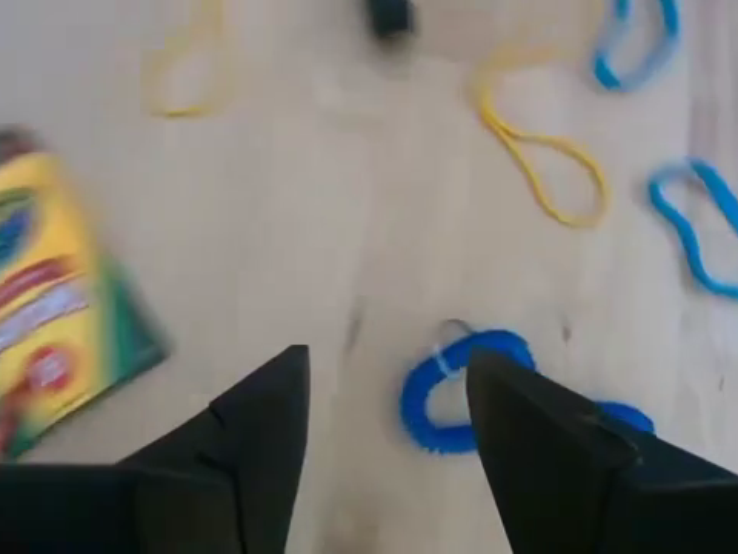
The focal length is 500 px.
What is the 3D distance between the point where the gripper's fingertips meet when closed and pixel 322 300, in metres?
0.097

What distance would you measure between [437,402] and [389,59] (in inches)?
5.92

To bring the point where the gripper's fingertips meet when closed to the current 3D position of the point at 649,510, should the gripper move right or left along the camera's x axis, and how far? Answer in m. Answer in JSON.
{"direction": "right", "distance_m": 0.026}

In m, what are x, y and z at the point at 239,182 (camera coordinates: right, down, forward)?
(-0.055, -0.040, 0.207)

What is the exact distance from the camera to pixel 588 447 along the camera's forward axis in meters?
0.065

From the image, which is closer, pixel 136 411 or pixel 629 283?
pixel 136 411

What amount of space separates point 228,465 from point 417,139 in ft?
0.608

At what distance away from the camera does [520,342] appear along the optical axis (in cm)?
20.9

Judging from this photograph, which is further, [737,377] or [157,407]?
[737,377]

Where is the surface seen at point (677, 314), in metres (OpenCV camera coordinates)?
(0.132, 0.016, 0.220)

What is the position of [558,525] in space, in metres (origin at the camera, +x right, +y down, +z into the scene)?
(0.027, 0.035, 0.071)

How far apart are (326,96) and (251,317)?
101 millimetres

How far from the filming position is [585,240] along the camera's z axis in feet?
0.724

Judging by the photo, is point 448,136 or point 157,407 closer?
point 157,407

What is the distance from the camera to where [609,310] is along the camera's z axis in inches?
8.55

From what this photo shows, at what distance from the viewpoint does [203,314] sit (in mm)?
197

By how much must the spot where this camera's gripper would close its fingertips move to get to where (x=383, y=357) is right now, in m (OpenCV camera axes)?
(0.002, 0.013, 0.093)

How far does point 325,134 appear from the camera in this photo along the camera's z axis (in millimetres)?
215

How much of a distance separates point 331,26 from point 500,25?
0.078 meters

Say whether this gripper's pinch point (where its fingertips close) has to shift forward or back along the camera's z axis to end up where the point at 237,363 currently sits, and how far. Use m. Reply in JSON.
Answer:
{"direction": "forward", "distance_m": 0.086}

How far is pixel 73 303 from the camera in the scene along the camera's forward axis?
181 mm

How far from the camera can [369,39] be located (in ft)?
0.734

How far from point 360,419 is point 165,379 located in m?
0.079

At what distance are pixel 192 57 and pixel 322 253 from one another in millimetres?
103

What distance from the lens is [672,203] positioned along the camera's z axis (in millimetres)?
228
